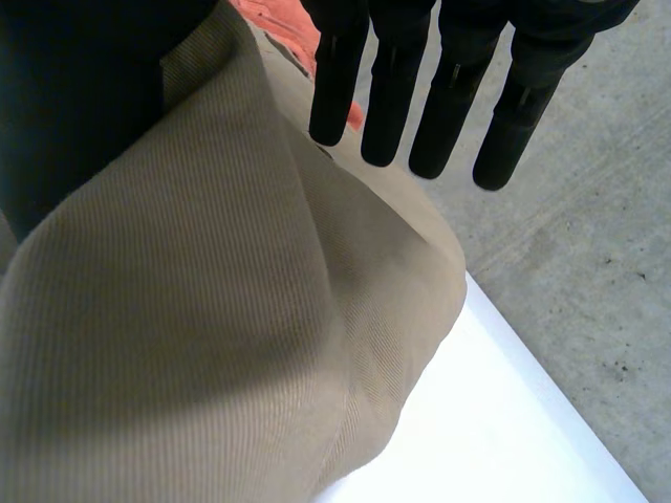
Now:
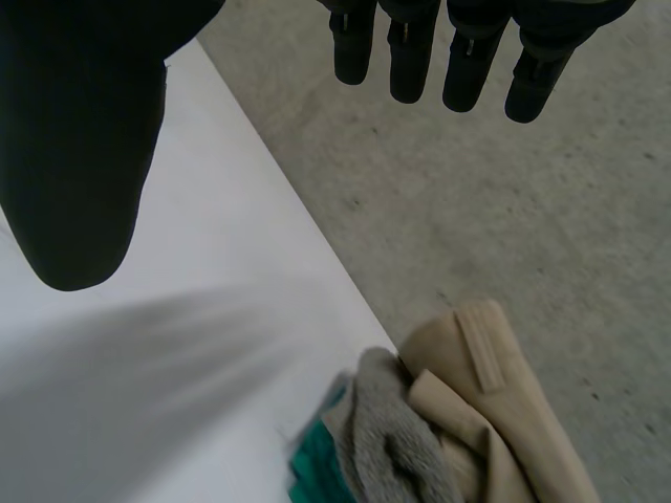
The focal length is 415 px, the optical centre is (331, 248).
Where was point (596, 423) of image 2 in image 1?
out of view
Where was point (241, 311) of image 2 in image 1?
out of view
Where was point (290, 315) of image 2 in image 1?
out of view
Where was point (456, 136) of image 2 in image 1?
out of view
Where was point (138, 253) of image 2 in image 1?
out of view
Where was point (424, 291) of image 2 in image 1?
out of view
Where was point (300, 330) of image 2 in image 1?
out of view
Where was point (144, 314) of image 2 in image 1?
out of view
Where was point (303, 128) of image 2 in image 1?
[533, 272]
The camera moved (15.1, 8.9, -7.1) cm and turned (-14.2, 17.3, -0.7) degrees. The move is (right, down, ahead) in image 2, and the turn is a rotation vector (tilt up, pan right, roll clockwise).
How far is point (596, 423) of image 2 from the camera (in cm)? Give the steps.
Match in image 1: out of view, so can't triangulate
Estimated depth ~ 57.9 cm
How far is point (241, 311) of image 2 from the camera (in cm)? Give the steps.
Match in image 1: out of view, so can't triangulate
Estimated depth ~ 35.0 cm
